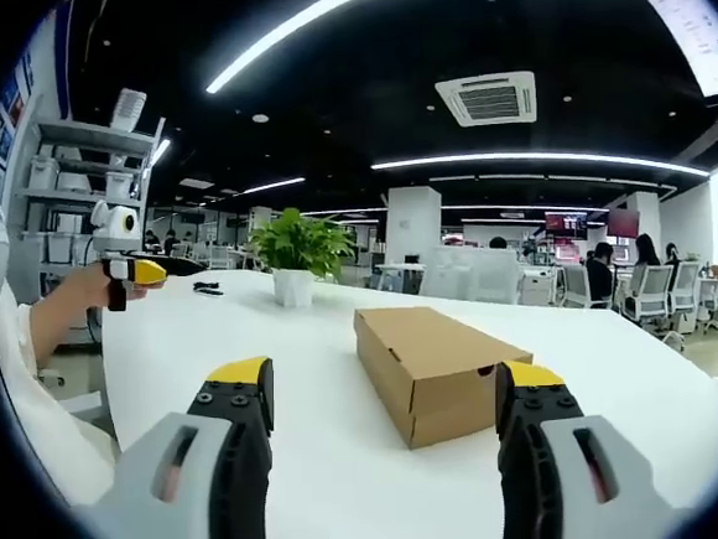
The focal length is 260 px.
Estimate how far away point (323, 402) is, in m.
0.302
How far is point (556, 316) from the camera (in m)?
0.751
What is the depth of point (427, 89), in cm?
228.1
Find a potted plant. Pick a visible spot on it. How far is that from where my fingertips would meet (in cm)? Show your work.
Where the fingertips would meet: pixel (396, 352), depth: about 12.8 cm
Potted plant: pixel (295, 258), depth: about 81.4 cm
Forward = object depth - fingertip depth = 81.4 - 12.8 = 68.6 cm
Right of the fingertips: about -26.9 cm
Down from the fingertips: about -1.5 cm
Total distance = sqrt(forward^2 + right^2 + down^2) = sqrt(68.6^2 + (-26.9)^2 + (-1.5)^2) = 73.7 cm
